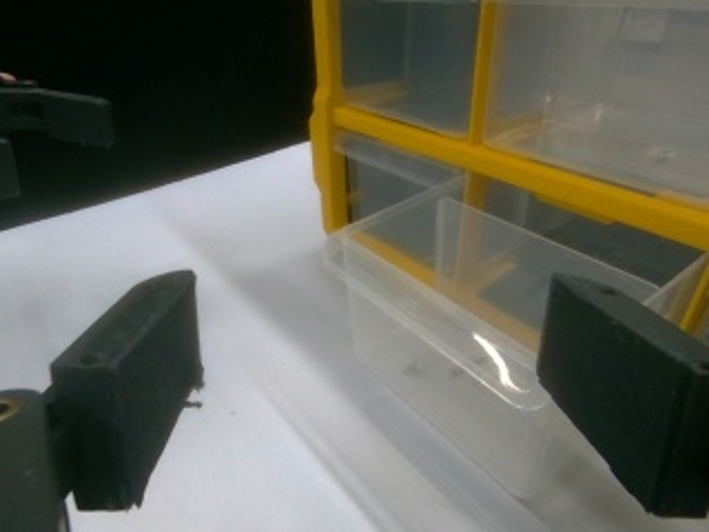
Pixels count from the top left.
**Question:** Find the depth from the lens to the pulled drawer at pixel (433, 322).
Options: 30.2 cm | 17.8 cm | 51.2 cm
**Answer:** 17.8 cm

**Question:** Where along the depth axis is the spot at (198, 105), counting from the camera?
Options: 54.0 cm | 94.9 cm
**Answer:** 54.0 cm

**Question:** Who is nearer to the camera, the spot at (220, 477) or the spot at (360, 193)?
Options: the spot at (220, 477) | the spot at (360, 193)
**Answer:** the spot at (220, 477)

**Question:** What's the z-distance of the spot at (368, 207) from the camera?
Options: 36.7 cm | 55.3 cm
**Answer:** 36.7 cm

